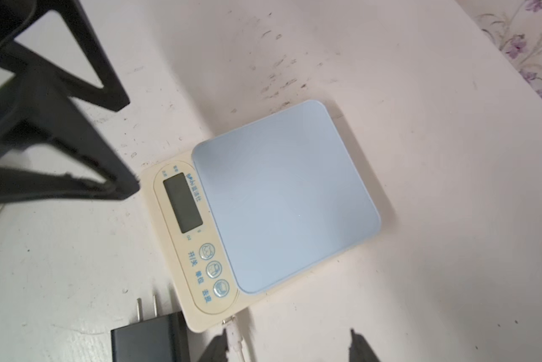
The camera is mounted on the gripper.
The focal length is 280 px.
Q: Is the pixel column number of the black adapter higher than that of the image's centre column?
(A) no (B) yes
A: A
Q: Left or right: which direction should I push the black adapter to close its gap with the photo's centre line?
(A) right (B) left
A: A
